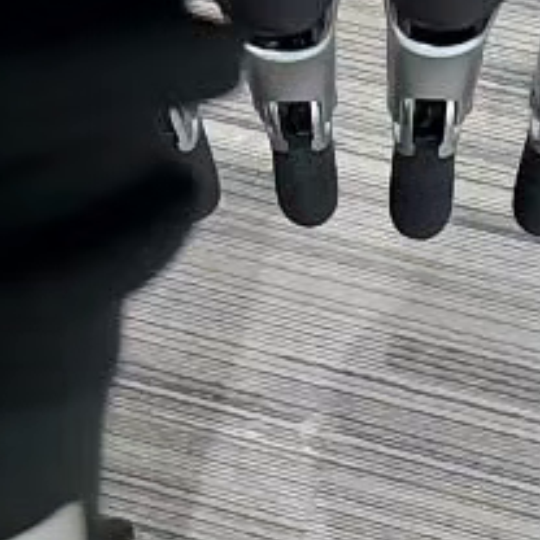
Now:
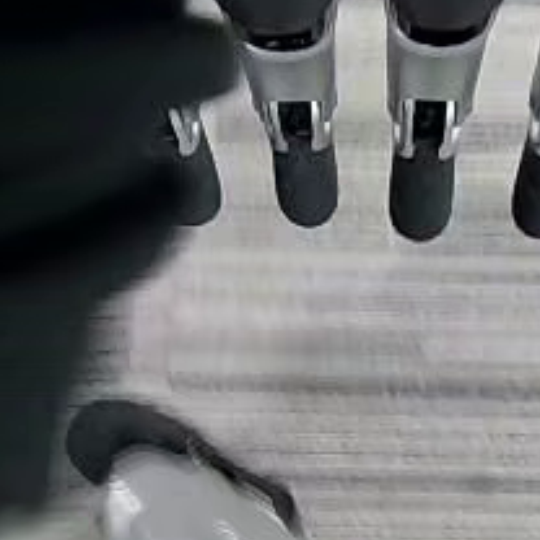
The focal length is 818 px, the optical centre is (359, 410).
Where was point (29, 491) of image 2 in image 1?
on the gripper
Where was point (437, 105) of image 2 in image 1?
on the gripper
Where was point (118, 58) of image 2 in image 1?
on the gripper
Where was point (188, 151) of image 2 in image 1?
on the gripper
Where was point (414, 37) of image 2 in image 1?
on the gripper
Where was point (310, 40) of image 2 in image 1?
on the gripper
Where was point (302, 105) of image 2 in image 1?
on the gripper
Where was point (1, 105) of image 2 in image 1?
on the gripper
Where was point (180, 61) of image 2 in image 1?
on the gripper
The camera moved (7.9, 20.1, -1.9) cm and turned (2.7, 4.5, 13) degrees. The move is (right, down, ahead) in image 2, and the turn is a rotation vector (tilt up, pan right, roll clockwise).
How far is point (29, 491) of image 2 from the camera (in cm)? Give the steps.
In image 1: it moves with the camera, so can't triangulate
Depth ≈ 8.9 cm
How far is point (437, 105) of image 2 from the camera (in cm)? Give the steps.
In image 1: it moves with the camera, so can't triangulate
Depth ≈ 15.3 cm
